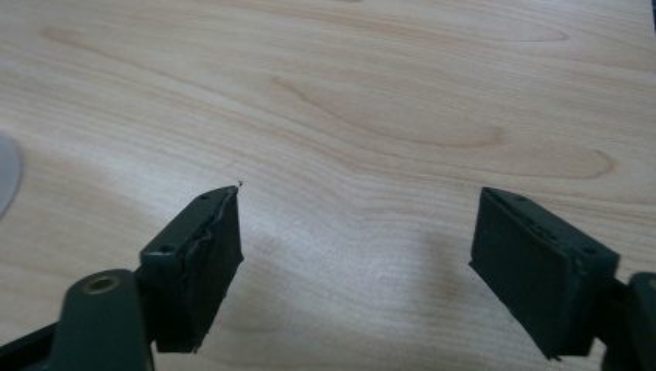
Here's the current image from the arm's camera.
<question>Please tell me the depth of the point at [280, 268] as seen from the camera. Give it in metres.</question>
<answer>~0.12 m.</answer>
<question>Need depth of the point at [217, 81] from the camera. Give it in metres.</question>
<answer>~0.15 m.</answer>
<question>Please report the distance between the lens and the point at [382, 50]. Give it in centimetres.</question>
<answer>~15 cm.</answer>
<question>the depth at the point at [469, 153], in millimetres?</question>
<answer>~133 mm.</answer>
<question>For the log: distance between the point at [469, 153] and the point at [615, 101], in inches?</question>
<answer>~3 in.</answer>
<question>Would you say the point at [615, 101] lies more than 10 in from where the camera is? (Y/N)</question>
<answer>N.</answer>
